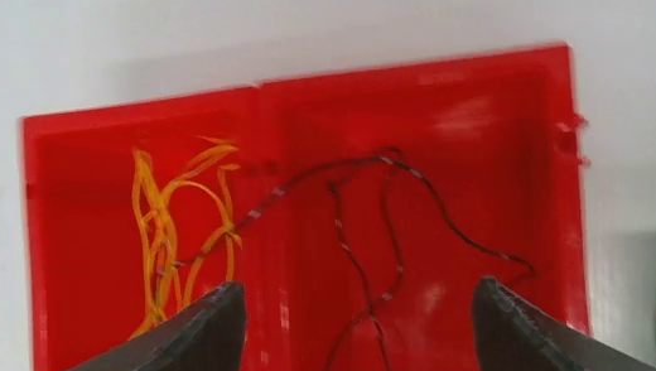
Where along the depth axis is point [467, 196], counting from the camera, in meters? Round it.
~0.27 meters
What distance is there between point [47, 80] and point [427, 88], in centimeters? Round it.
~27 centimeters
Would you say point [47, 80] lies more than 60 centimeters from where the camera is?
no
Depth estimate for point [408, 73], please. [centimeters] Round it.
~21 centimeters
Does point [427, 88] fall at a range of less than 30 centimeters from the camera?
yes
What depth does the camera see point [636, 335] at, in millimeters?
~242 millimeters
